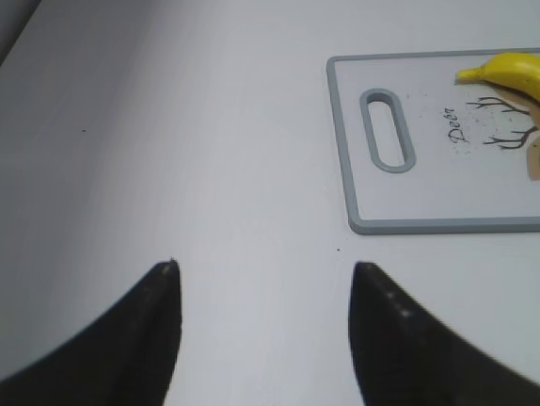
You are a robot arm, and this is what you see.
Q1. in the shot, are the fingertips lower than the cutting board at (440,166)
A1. Yes.

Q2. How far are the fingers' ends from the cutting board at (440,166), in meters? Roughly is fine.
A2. The cutting board at (440,166) is 0.34 meters away.

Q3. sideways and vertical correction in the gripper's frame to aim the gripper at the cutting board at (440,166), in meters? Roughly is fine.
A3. Move the gripper 0.16 meters to the right and 0.07 meters down.

